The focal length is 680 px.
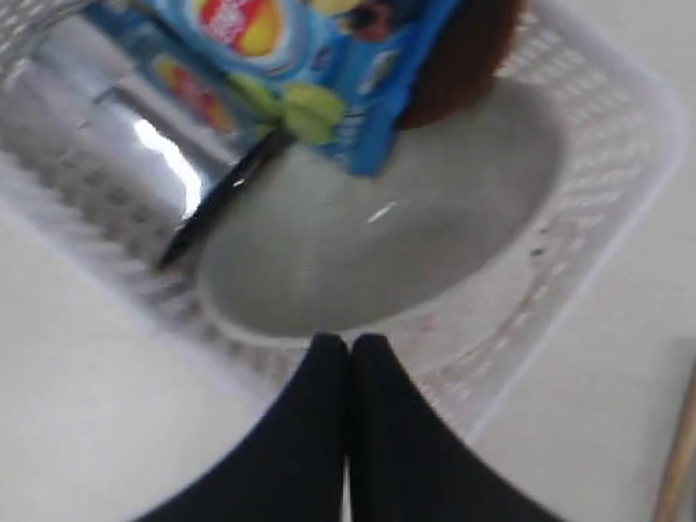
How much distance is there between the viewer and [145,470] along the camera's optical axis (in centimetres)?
27.5

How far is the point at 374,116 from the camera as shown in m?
0.229

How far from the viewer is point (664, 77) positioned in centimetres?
29.9

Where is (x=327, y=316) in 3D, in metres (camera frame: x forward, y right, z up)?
(0.274, -0.008, -0.022)

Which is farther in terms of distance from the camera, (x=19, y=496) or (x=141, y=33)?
(x=19, y=496)

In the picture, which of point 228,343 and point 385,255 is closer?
point 228,343

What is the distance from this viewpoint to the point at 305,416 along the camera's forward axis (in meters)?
0.088

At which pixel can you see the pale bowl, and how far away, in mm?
[360,227], 284 mm

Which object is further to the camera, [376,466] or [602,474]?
[602,474]

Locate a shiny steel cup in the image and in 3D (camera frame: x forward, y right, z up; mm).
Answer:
(113,132), at (215, -75, 41)

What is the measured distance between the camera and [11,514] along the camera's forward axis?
0.270m

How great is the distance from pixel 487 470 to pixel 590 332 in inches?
9.25

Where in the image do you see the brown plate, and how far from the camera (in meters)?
[477,35], 0.198 meters

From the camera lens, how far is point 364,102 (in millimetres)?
220

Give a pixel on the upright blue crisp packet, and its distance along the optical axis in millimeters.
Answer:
(306, 7), 189 millimeters

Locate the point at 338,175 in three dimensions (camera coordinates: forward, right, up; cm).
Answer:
(27.4, -0.4, 3.5)

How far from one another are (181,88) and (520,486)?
209 mm

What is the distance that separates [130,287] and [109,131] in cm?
5.2

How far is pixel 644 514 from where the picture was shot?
0.298 metres

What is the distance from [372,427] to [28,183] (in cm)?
17.4

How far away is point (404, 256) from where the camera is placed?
0.277 meters
